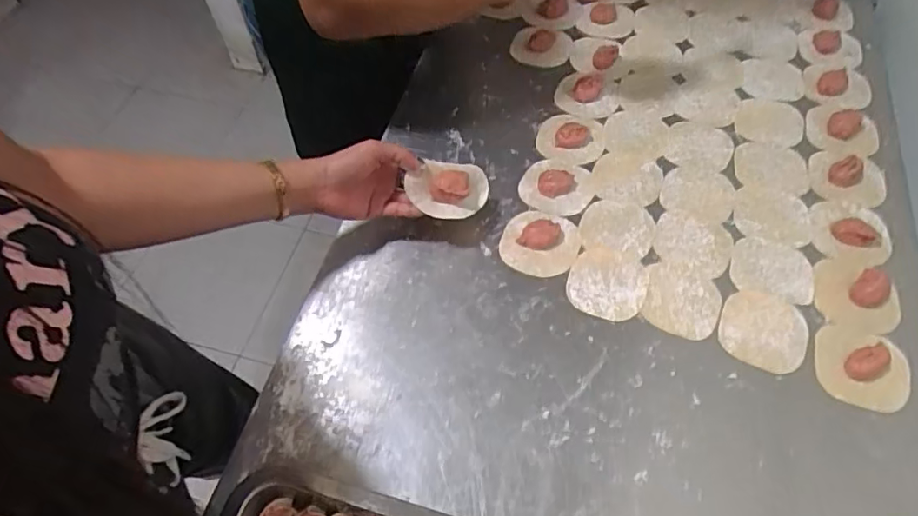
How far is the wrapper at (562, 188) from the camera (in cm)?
65.5
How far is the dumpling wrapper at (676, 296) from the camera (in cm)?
57.6
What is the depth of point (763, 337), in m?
0.552
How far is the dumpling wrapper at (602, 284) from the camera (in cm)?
58.5
